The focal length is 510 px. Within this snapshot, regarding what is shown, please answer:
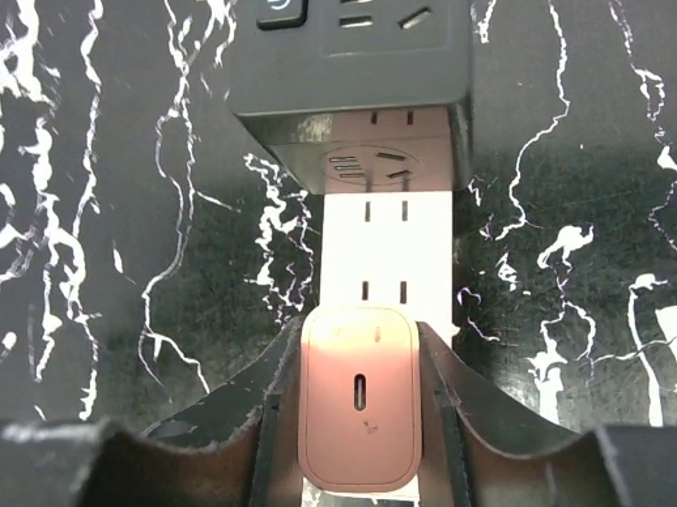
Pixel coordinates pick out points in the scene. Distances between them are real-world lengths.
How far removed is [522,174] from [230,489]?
0.552ft

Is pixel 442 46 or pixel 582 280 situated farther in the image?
pixel 582 280

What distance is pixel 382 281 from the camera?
0.556 ft

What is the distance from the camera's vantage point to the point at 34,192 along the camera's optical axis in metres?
0.241

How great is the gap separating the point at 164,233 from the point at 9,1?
0.517ft

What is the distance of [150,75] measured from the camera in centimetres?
24.2

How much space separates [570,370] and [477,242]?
0.057m

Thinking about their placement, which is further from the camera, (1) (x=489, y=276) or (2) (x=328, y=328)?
(1) (x=489, y=276)

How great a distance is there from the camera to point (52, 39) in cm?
25.9

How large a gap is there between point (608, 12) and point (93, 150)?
9.03 inches

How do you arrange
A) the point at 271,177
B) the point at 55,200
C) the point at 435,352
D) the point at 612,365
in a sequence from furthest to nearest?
1. the point at 55,200
2. the point at 271,177
3. the point at 612,365
4. the point at 435,352

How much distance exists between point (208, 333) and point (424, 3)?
146 mm

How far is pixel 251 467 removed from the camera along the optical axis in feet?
0.240

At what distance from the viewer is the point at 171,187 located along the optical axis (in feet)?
0.744

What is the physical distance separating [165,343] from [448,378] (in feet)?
0.480

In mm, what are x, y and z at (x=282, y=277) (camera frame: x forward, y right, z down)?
(207, -22, 10)

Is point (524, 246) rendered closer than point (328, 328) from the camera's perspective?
No

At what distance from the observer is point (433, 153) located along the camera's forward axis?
0.141 meters

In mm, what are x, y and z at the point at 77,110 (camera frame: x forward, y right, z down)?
(247, -122, -67)

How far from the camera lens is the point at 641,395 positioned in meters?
0.170

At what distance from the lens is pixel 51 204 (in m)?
0.238

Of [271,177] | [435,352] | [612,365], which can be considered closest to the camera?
[435,352]

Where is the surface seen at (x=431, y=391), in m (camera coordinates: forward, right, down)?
(0.098, 0.018, 0.027)
